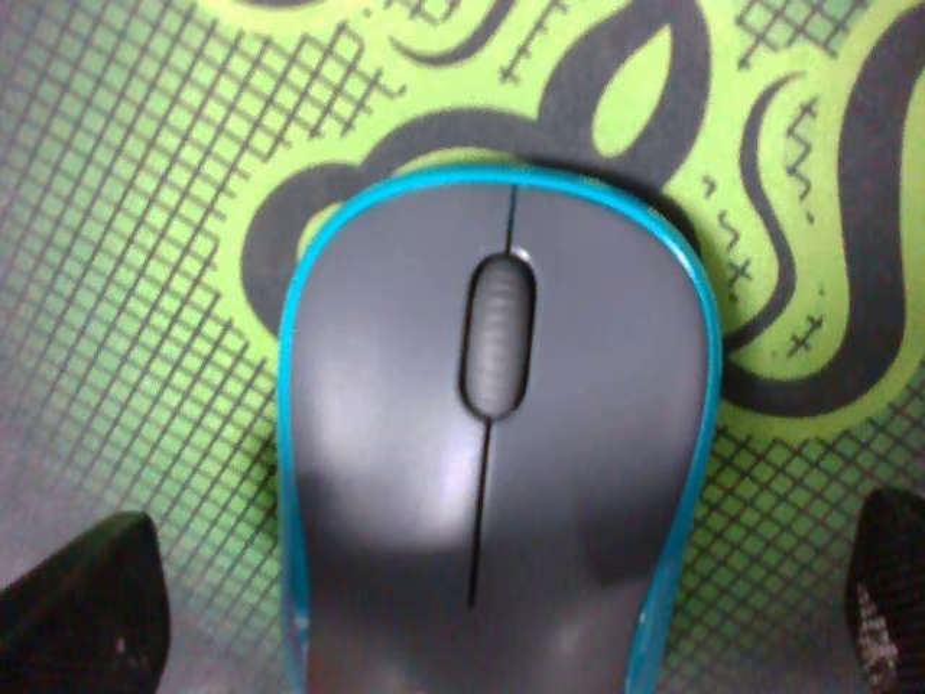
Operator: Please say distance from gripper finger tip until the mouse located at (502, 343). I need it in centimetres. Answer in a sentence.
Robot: The distance from the fingertips to the mouse is 3.7 cm.
